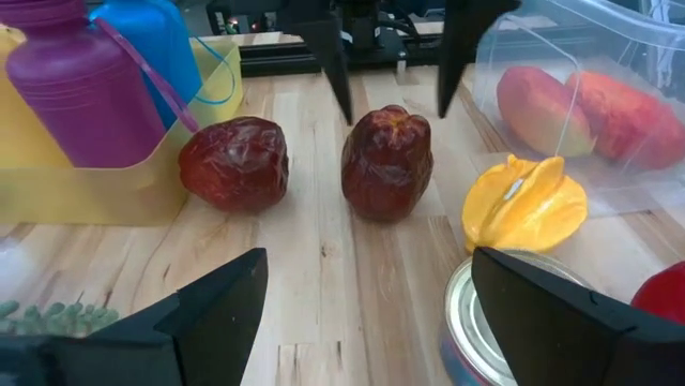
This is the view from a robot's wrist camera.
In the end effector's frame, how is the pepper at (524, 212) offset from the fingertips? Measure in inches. In the end effector's own frame, reaching the pepper at (524, 212) takes a move of 4.2 in right, 1.2 in down and 4.4 in forward.
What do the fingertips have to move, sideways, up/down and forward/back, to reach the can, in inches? Should be 2.0 in right, 2.9 in down and 1.1 in forward.
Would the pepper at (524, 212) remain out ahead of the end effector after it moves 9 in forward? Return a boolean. False
